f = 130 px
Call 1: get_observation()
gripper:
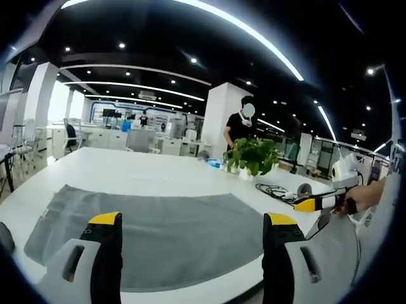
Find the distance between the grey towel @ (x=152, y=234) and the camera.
Roughly 0.26 metres

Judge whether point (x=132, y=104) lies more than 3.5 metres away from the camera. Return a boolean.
True

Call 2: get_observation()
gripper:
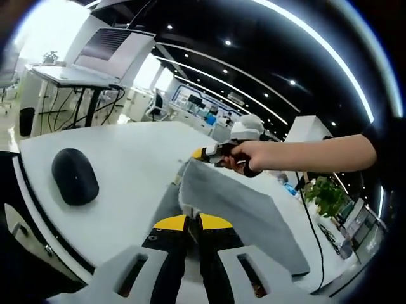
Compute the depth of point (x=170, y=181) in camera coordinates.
Roughly 0.27 metres

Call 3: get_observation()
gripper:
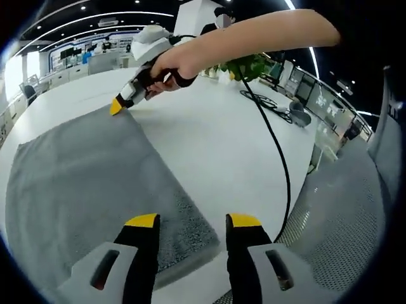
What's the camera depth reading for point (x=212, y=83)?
Roughly 0.65 metres

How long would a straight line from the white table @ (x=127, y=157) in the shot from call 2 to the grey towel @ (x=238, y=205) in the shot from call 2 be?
Roughly 0.28 metres

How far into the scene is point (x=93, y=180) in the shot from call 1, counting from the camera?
Roughly 0.43 metres

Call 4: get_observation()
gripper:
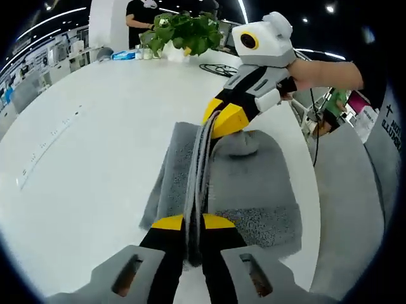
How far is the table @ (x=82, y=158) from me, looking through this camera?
Roughly 0.16 metres

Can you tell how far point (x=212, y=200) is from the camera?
Roughly 0.13 metres

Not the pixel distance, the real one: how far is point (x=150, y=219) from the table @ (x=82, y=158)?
Roughly 0.15 metres

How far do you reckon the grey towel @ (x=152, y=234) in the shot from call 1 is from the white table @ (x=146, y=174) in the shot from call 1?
Roughly 0.44 metres

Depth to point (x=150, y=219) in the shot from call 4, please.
Roughly 0.13 metres

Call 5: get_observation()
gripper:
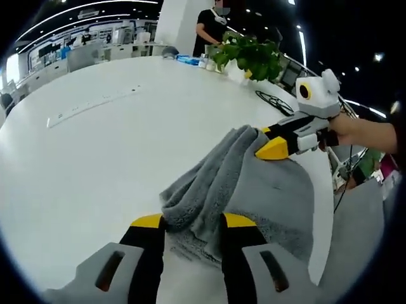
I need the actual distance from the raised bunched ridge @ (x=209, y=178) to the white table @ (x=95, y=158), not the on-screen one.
Roughly 0.15 metres

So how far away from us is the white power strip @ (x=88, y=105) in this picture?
Roughly 0.22 metres

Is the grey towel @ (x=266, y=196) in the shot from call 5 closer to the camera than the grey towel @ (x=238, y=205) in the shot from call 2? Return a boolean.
True

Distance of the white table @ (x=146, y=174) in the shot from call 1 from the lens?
Roughly 0.66 metres

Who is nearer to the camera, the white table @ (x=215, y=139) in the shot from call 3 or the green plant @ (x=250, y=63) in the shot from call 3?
The white table

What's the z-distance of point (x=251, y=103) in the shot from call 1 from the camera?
Roughly 1.77 metres

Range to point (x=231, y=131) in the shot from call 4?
Roughly 0.14 metres

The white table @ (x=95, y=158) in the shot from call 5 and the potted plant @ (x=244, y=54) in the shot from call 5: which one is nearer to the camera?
The white table

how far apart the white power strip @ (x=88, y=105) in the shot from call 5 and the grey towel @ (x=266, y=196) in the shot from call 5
Roughly 0.38 metres

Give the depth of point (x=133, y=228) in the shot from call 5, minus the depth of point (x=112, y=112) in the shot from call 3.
-0.16 metres

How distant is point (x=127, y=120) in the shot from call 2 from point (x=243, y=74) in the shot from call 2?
Roughly 3.84 metres

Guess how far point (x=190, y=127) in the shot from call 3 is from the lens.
Roughly 0.27 metres

